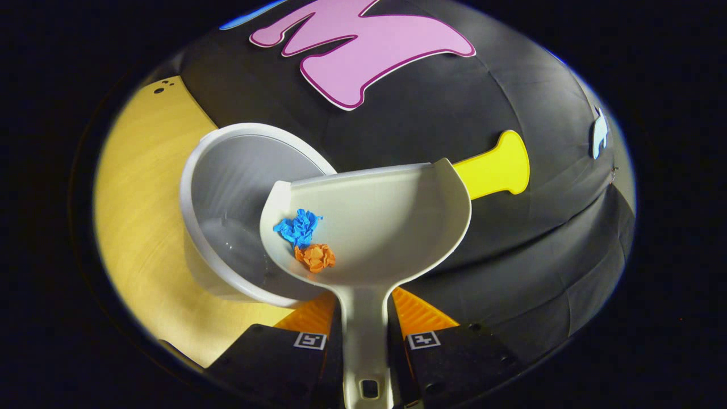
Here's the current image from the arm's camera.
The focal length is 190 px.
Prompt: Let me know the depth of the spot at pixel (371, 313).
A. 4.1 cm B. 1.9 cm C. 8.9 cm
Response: C.

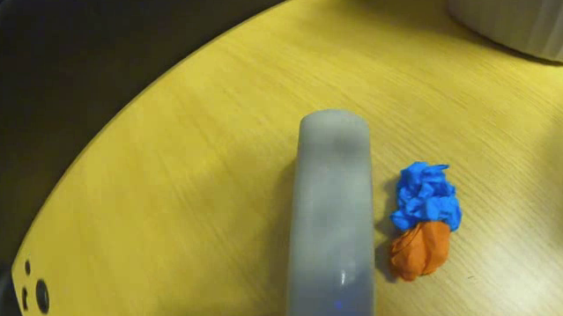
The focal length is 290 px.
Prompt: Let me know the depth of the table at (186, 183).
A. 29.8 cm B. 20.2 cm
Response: B.

